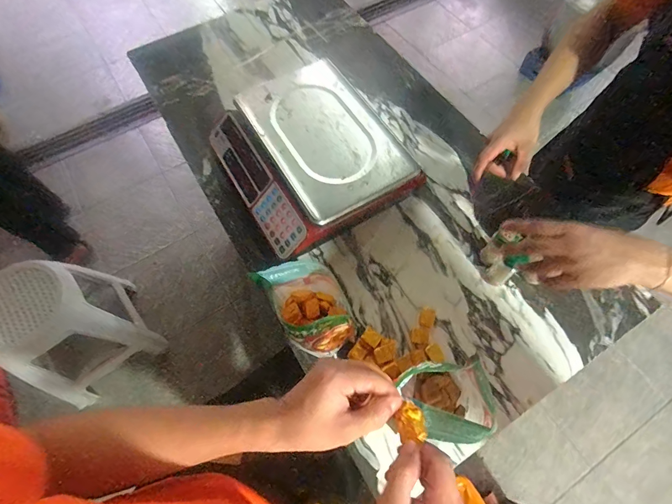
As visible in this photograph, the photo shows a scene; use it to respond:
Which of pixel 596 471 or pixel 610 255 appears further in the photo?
pixel 596 471

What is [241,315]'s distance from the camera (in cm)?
166.1

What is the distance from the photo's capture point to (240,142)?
0.771 meters

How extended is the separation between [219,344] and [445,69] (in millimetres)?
1956

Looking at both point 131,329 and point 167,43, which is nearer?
point 167,43

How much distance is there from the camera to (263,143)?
710 millimetres

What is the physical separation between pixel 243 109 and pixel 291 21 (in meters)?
0.519

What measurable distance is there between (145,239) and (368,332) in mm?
1566

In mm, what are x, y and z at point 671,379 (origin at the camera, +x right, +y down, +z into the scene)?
(1323, 503, 1471)

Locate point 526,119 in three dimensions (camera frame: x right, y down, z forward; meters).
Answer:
(0.329, -0.228, 0.643)

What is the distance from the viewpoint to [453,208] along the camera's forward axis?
2.520 feet

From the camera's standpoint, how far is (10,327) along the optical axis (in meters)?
1.112

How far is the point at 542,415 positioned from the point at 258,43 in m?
1.552

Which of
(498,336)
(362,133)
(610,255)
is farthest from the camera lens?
(362,133)

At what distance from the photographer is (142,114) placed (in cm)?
218.0

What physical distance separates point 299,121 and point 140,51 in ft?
2.181

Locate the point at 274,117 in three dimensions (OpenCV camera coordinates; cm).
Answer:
(-12.1, -26.5, 73.7)

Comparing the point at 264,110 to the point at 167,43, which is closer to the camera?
the point at 264,110

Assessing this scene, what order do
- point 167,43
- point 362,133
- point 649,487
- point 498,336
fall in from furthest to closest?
point 649,487, point 167,43, point 362,133, point 498,336

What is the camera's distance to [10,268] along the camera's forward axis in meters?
1.146

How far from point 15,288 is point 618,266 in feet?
4.831

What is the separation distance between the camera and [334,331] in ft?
1.738

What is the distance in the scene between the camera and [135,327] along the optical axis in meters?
1.453
